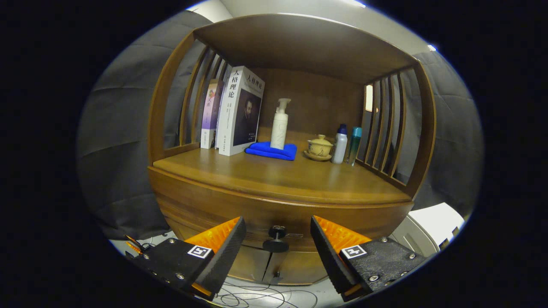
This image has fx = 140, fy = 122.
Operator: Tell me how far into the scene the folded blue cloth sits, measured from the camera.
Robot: ~15 in
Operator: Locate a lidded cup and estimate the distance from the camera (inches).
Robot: (x=319, y=148), 15 in
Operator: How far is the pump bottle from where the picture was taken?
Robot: ~16 in
